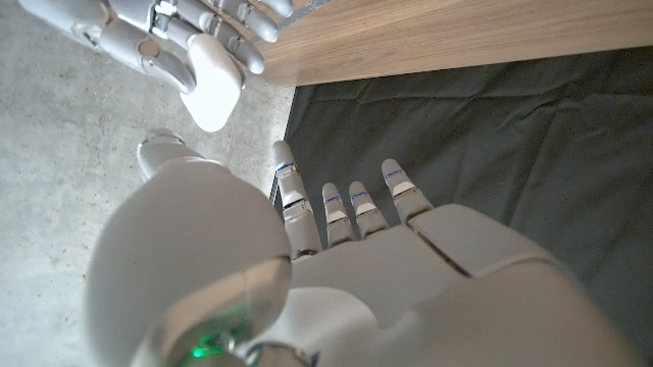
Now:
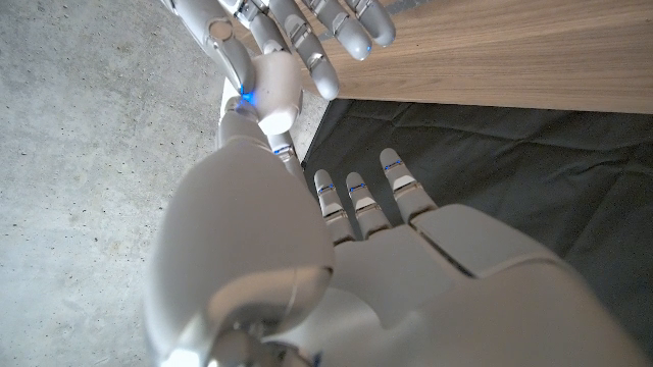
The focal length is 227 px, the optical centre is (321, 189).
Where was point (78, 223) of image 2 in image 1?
[60, 265]
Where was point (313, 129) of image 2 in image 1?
[284, 121]
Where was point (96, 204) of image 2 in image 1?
[75, 241]
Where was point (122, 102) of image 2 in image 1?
[80, 131]
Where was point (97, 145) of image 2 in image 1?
[62, 181]
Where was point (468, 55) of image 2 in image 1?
[412, 26]
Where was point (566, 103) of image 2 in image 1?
[504, 56]
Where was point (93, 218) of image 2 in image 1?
[76, 256]
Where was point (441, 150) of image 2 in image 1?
[405, 119]
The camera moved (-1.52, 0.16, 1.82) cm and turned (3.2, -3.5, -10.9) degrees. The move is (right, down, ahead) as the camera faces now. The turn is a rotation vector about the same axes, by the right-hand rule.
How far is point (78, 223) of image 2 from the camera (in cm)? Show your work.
Same point in image 1: (60, 265)
Lens distortion: small
Corrected for the turn = (60, 265) rotated by (-3.2, 3.5, 10.9) degrees = (77, 226)
Shift in y = 226 - 223 = 3 px, too small to triangulate
Depth ≈ 60.9 cm
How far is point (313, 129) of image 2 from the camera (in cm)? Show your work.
Same point in image 1: (284, 121)
Lens distortion: small
Corrected for the turn = (284, 121) rotated by (-3.2, 3.5, 10.9) degrees = (310, 131)
Shift in x = 310 - 313 = -3 px, too small to triangulate
Depth ≈ 89.2 cm
